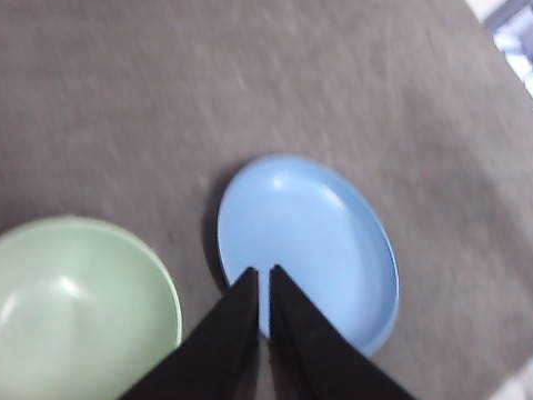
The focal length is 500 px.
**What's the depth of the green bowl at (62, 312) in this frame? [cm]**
35.6

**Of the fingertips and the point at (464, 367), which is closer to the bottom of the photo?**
the point at (464, 367)

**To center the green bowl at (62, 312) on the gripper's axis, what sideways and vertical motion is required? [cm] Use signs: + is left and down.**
[14.3, 15.4]

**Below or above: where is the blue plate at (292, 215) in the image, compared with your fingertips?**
above

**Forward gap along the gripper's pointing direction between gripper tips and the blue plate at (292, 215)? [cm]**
34.9

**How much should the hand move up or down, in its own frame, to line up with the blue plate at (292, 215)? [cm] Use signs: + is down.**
15.7

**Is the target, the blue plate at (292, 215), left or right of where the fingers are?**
right

